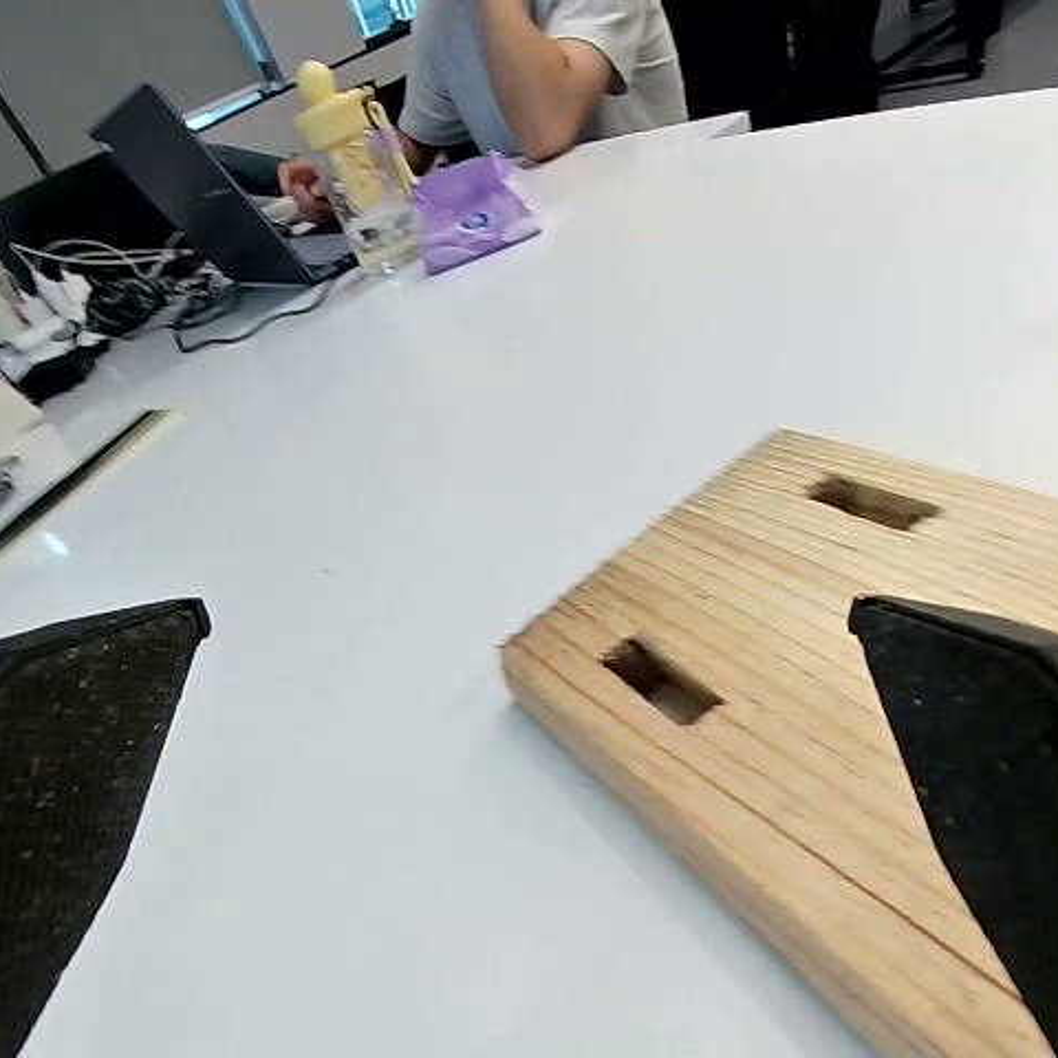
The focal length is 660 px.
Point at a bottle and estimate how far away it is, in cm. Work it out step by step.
Pixel: (347, 131)
Endpoints: (323, 178), (398, 146)
Size in the image = √((398 - 323)² + (178 - 146)²) = 82 px
True size ≈ 8.1 cm
Distance from the camera = focal length × true size / size in the image = 660 × 8.1 / 82 = 65.2 cm
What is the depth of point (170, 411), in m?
0.610
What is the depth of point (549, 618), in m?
0.211
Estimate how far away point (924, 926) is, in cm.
11.9
